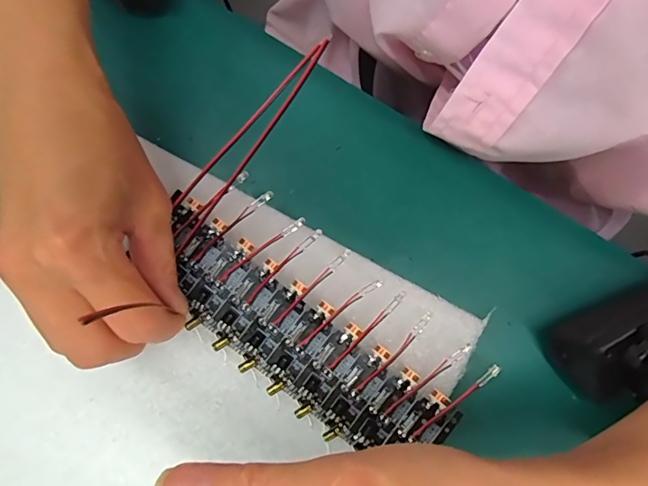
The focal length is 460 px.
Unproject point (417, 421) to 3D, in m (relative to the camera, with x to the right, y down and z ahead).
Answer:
(0.041, 0.078, 0.202)

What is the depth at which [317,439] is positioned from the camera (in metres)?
0.204

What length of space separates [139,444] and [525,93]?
225mm

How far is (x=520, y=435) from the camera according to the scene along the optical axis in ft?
0.721

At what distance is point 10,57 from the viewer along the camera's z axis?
166 mm

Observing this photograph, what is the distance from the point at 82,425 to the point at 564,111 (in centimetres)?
24.6

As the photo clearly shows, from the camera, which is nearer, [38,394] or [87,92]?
[87,92]

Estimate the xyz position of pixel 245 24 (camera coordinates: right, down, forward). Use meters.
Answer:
(-0.042, -0.118, 0.249)

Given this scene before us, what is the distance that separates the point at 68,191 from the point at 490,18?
0.174 metres

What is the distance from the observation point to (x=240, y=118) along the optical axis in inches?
9.53

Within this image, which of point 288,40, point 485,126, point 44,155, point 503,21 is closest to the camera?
point 44,155

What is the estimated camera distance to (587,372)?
7.72 inches

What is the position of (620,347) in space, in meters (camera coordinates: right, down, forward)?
(0.118, 0.042, 0.184)

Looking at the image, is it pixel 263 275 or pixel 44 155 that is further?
pixel 263 275

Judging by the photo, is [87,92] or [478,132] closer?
[87,92]

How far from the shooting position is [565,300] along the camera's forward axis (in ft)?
0.743

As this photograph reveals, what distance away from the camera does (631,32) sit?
0.524 ft

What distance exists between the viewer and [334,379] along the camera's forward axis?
8.13 inches

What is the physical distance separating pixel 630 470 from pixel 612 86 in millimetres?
131

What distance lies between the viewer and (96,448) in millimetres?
203

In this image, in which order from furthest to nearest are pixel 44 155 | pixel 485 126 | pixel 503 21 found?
1. pixel 485 126
2. pixel 503 21
3. pixel 44 155

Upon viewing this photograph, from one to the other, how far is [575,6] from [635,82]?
3.5 centimetres

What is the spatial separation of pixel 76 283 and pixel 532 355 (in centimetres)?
20.0
